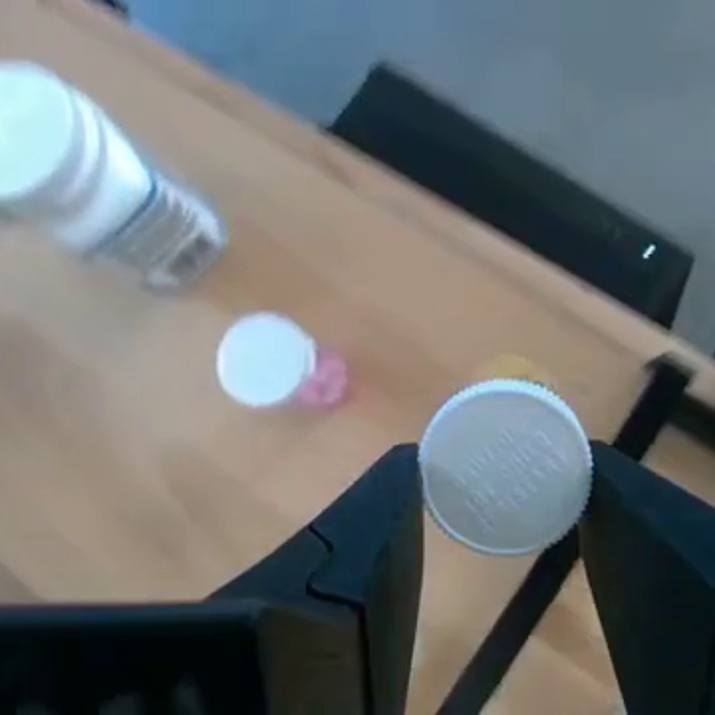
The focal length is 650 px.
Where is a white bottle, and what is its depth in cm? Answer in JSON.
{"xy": [42, 157], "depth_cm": 17.3}
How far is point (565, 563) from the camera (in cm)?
19.7
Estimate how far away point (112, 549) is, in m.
0.24
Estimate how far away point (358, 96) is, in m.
0.78
